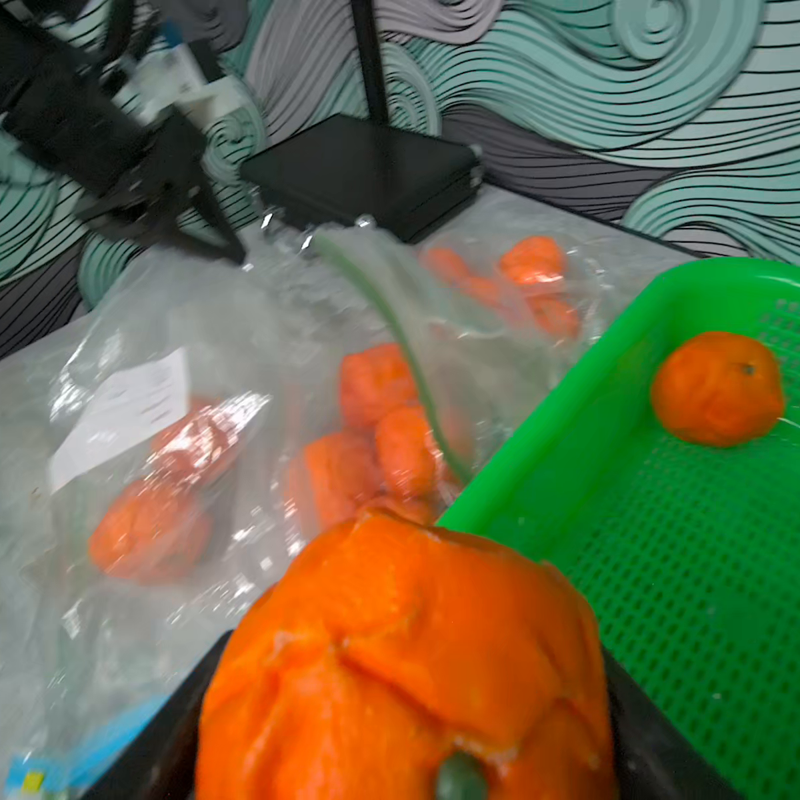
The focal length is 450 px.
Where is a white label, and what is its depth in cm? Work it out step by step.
Location: (139, 404)
Endpoints: (98, 387), (132, 446)
Span in the image = sqrt((132 - 98)^2 + (446 - 387)^2) = 68 px
Actual span ≈ 4.5 cm
Depth = focal length * actual span / span in the image = 450 * 4.5 / 68 = 29.8 cm
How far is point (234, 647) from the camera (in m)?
0.071
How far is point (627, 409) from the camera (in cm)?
32.7
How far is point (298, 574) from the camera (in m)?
0.075
